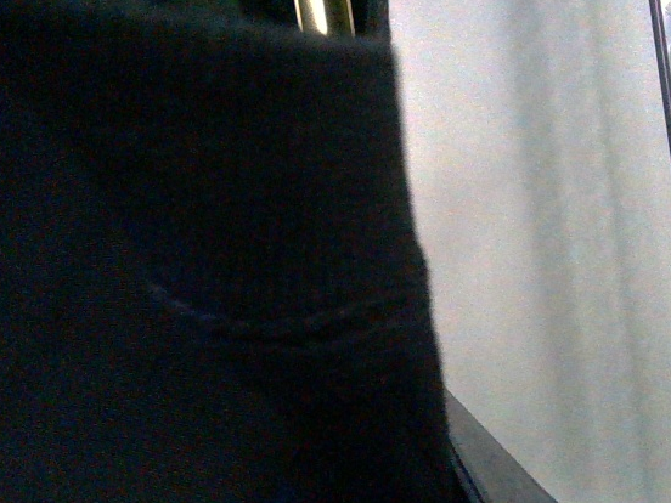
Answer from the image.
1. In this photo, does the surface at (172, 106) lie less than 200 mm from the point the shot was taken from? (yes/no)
yes
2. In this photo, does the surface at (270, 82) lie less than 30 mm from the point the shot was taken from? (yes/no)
no
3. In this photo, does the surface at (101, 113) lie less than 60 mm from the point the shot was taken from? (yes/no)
no
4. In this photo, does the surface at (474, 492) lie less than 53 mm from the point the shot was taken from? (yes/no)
no
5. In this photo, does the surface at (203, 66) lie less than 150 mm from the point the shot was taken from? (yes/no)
yes
